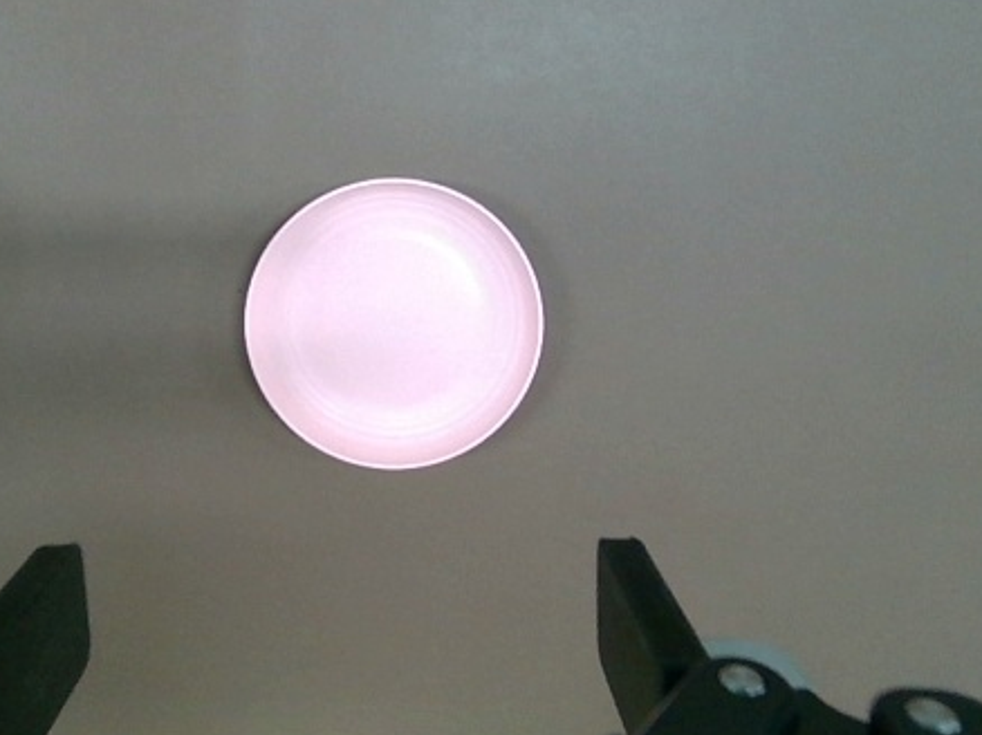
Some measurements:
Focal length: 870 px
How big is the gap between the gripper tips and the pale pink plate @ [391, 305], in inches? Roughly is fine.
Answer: 17 in
